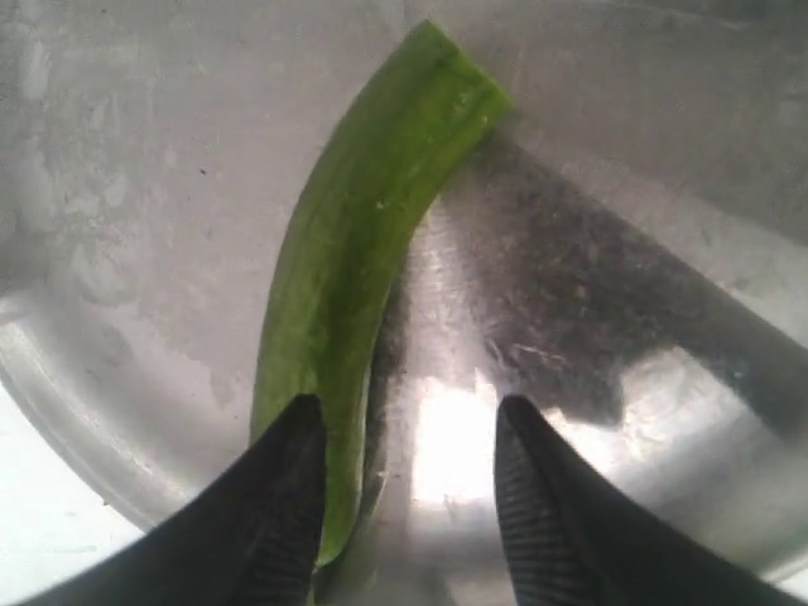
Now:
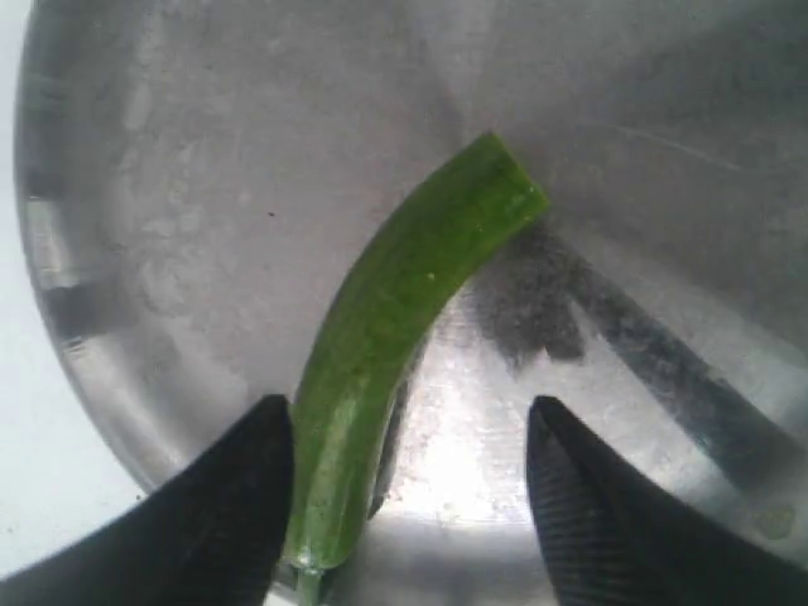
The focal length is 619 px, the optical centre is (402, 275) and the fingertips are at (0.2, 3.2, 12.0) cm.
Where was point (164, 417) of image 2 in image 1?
[123, 416]
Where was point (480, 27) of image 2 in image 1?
out of view
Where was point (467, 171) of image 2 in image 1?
[404, 70]
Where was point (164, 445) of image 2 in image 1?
[125, 447]
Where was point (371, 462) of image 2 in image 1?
[353, 437]
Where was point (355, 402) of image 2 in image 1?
[316, 369]
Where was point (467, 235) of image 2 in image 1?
[414, 149]
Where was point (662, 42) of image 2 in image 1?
out of view
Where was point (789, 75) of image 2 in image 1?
out of view
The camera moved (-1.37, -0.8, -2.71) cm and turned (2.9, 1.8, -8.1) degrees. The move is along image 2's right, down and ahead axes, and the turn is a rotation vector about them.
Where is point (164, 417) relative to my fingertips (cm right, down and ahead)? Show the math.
In image 1: (123, 416)
Lens distortion: small
With the camera's turn undone = (123, 416) rotated by (-2.9, -1.8, 8.1) degrees = (76, 408)
Parallax in x = 76 - 164 = -88 px
Pixels from centre = 76 - 402 = -326 px
Depth = (focal length · move right - pixels from centre · move ahead) / parallax = (619 · (-1.37) - (-326) · (-2.71)) / (-88) = (-848.03 - 883.46) / (-88) = -1731.49 / (-88) = 19.7 cm
Right of the camera = (x - centre x) · depth / focal length = (164 - 402) · 19.7 / 619 = -7.6 cm
Down from the camera = (y - centre y) · depth / focal length = (417 - 275) · 19.7 / 619 = 4.5 cm
Offset = (right, down, depth) - fingertips = (-7.6, 4.5, 19.7) - (0.2, 3.2, 12.0) = (-7.8, 1.3, 7.7) cm
Between the fingers? no
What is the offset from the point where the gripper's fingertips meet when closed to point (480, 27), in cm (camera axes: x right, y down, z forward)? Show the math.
In image 1: out of view, so can't triangulate
Depth ≈ 16.6 cm
Right of the camera = (x - centre x) · depth / focal length = (480 - 402) · 16.6 / 619 = 2.1 cm
Down from the camera = (y - centre y) · depth / focal length = (27 - 275) · 16.6 / 619 = -6.7 cm
Offset = (right, down, depth) - fingertips = (2.1, -6.7, 16.6) - (0.2, 3.2, 12.0) = (1.9, -9.9, 4.6) cm
Between the fingers? no
